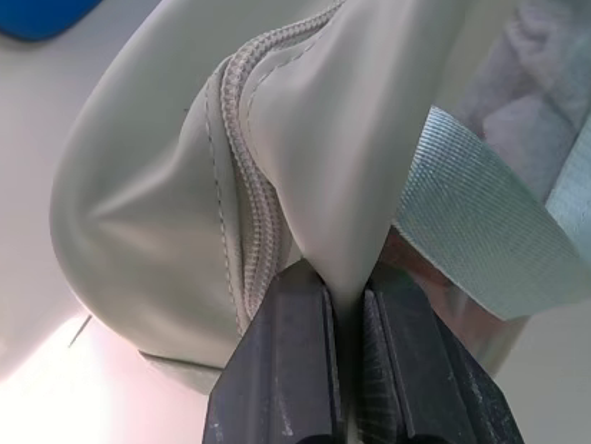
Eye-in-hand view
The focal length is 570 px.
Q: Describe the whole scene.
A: A dark gripper is pinching a fold of smooth, pale grey-green material on what looks like a bag with a zipper. A wide, light blue-green woven strap is on the right, with some soft grey fabric behind it. The bag rests on a pale surface, and part of something blue shows in the top left corner.
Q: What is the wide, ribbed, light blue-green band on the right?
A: A woven strap
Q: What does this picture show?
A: It shows a close-up of a gripper's dark jaws holding a fold of a pale grey-green bag.
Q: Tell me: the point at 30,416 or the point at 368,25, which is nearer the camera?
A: The nearer one is the point at 368,25.
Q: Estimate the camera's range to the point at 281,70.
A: Roughly 3.7 in from the viewpoint.
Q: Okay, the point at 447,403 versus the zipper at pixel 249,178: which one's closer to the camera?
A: It looks like the point at 447,403 is nearer.
